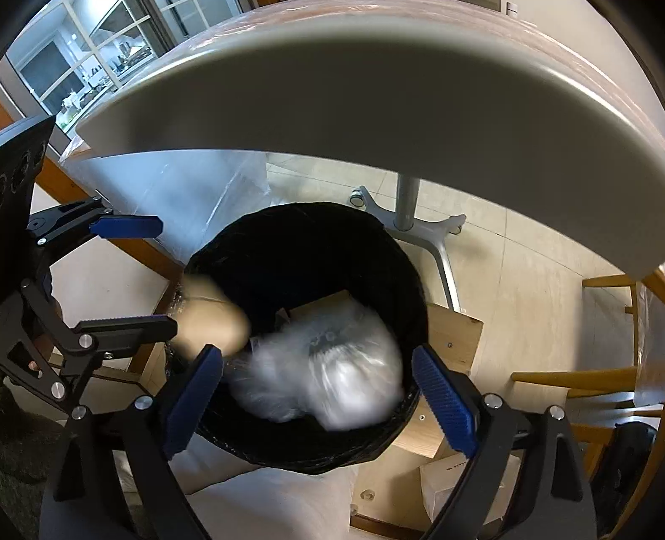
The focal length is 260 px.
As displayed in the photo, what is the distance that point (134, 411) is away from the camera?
0.05 metres

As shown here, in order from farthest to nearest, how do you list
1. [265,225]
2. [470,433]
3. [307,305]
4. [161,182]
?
[161,182] > [307,305] > [265,225] > [470,433]

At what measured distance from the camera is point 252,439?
0.540 feet

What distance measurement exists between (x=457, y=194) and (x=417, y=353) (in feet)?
3.67

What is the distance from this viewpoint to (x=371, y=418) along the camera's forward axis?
16.1 cm

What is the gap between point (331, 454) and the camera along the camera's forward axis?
5.77 inches

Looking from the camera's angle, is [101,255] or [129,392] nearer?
[101,255]

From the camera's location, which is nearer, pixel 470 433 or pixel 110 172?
pixel 470 433

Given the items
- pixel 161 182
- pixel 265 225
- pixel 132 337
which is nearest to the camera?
pixel 132 337

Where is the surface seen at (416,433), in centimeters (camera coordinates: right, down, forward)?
(13.5, 25.2, 32.9)

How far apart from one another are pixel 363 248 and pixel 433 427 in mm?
309

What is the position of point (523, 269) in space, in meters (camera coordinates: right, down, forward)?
(0.772, -0.010, 0.837)

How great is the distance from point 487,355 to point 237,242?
2.820 feet

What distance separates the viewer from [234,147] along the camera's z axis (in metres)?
0.07

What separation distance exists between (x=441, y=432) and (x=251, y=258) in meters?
0.38

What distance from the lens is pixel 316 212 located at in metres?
0.24

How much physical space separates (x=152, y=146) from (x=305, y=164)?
0.87 metres

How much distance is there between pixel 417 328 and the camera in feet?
0.58

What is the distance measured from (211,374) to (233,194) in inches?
21.65

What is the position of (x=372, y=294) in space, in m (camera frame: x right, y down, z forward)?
(0.042, 0.025, 0.266)

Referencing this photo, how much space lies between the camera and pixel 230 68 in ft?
0.15

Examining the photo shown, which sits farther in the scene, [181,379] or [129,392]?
[129,392]

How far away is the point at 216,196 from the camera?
516 mm
